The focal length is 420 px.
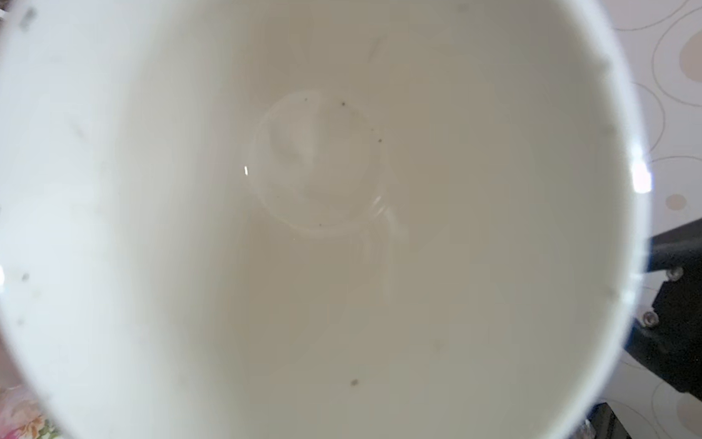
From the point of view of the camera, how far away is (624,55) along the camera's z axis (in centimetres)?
58.2

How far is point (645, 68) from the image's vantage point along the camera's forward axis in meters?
0.576

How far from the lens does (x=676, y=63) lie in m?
0.561

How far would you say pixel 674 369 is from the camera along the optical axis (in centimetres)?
20.1

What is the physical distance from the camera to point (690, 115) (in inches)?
22.26

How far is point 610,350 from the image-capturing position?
0.067 metres

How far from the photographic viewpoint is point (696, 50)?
551mm

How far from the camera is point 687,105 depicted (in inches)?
22.24
